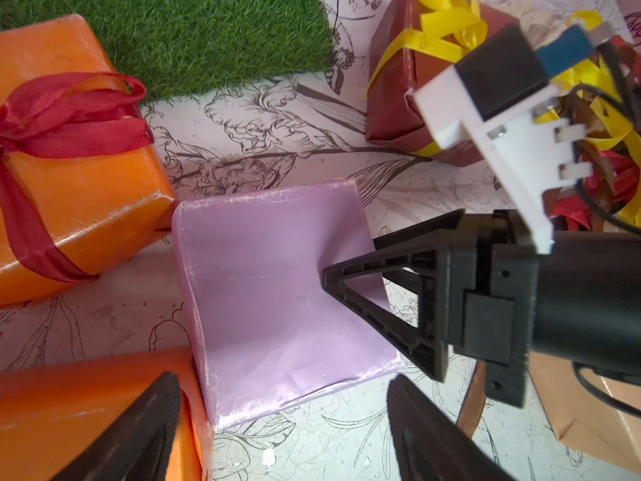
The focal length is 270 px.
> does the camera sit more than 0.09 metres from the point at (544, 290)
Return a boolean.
true
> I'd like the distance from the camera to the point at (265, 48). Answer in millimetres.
Around 278 millimetres.
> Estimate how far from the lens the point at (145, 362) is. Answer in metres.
That's 0.176 metres.
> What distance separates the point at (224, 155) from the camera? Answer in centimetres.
25.4 centimetres, roughly.
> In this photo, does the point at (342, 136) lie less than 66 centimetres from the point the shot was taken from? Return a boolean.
true
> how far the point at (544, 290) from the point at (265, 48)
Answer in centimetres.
Approximately 30.1 centimetres.
